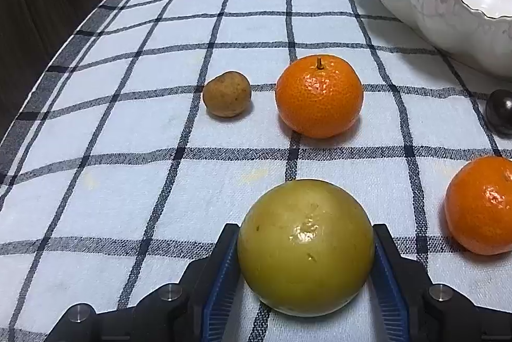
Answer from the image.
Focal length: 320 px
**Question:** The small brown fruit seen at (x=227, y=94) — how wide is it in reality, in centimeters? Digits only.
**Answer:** 2.8

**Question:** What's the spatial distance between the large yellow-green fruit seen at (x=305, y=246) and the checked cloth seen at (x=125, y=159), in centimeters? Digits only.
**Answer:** 12.2

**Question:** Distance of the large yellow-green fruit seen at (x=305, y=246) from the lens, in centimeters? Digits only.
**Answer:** 8.8

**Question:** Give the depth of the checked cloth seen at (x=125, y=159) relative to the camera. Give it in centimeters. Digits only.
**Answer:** 15.7

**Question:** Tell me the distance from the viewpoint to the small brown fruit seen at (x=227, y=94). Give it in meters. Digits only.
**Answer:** 0.168

